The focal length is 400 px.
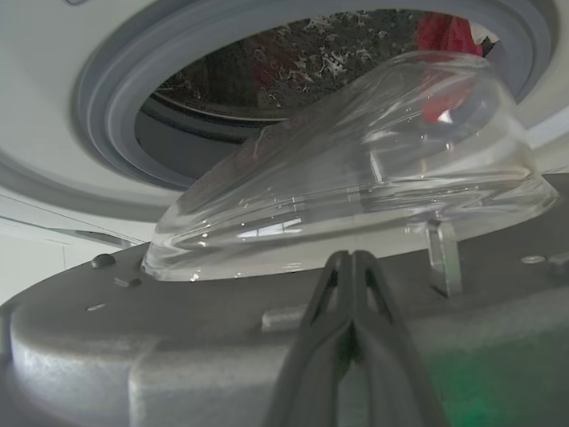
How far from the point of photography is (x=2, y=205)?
0.347m

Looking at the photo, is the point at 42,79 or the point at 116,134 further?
the point at 116,134

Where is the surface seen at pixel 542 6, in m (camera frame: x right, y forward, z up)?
(0.114, 0.172, 0.093)

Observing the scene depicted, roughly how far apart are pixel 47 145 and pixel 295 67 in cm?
28.9

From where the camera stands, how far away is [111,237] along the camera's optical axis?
0.501m

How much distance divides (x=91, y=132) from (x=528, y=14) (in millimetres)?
238

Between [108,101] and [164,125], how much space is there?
0.426 ft

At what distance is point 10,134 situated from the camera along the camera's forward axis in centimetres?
24.8

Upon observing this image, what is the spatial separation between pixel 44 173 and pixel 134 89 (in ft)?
0.481

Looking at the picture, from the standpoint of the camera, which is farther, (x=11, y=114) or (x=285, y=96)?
(x=285, y=96)

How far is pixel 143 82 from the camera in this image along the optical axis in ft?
0.674

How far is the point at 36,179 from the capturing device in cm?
31.8

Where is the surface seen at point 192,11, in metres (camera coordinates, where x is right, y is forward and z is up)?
(-0.035, 0.169, 0.078)

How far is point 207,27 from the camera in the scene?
0.178 meters

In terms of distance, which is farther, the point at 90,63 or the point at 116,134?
the point at 116,134

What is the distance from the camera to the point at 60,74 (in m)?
0.201

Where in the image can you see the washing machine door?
(546,315)

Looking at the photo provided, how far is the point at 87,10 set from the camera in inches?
6.53
